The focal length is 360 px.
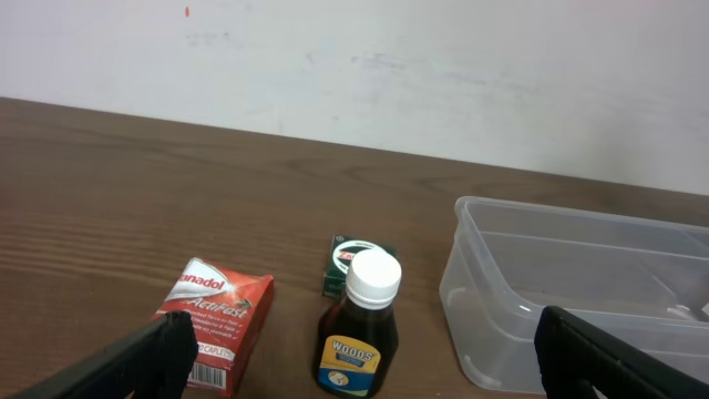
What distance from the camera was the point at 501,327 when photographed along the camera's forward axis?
23.5 cm

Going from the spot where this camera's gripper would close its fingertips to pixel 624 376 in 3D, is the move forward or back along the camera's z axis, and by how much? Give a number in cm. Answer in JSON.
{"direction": "back", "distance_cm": 3.1}

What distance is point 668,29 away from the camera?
514mm

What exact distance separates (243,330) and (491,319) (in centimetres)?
16.9

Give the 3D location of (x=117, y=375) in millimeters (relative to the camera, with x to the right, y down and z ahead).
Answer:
(-45, 33, 67)

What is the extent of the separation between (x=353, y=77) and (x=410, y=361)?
1.319 feet

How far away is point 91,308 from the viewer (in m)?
0.273

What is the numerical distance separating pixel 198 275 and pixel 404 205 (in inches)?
11.13

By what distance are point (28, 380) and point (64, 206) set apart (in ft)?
0.661

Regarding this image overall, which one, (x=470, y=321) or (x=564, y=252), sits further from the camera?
(x=564, y=252)

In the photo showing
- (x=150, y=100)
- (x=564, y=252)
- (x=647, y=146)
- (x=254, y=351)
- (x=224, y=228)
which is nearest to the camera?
(x=254, y=351)

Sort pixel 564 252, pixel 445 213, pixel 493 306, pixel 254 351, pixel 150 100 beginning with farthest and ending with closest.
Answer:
pixel 150 100
pixel 445 213
pixel 564 252
pixel 254 351
pixel 493 306

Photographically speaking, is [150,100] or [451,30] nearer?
[451,30]

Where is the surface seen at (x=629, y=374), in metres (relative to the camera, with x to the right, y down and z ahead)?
(0.048, 0.031, 0.063)

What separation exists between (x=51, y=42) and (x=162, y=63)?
14.8 cm

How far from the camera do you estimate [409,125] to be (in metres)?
0.579

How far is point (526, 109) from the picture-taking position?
0.570 m

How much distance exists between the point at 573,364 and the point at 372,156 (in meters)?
0.519

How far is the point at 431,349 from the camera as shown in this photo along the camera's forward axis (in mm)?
295

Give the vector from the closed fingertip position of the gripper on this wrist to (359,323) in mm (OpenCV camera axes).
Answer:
(2, 36, 110)

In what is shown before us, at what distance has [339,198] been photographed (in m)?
0.468

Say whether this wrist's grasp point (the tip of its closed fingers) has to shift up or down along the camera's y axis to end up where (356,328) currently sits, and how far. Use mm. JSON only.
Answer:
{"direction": "down", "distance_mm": 41}

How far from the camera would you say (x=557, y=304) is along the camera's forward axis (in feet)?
1.190

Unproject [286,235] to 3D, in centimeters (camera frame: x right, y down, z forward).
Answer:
(-7.6, 3.8, 38.6)

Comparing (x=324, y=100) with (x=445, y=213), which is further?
(x=324, y=100)

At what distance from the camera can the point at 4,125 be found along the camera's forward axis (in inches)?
18.87

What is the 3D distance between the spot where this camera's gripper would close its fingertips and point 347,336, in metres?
0.128
